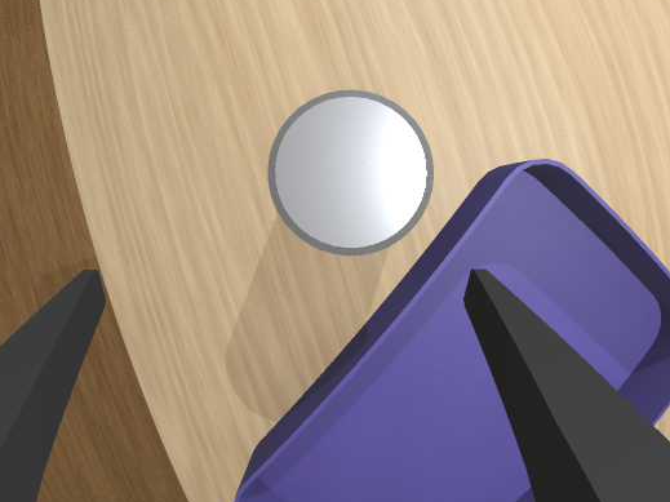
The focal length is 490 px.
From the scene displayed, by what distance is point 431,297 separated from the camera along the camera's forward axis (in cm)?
32.1

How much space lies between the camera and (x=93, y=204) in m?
0.324

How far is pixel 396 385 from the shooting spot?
32.9cm

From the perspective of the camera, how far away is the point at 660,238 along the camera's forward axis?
0.314 m

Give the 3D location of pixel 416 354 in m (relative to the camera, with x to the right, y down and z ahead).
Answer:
(0.056, 0.071, 0.326)

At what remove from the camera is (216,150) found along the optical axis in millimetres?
317

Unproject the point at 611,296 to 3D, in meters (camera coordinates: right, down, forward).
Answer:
(0.203, 0.034, 0.317)

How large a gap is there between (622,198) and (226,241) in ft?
0.940

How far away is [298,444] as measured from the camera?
0.336 meters

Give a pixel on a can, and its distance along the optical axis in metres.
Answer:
(350, 172), 0.208 metres

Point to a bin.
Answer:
(436,385)

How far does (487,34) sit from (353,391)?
26.5 cm

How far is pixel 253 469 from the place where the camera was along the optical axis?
0.950 ft

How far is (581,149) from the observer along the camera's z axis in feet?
1.014
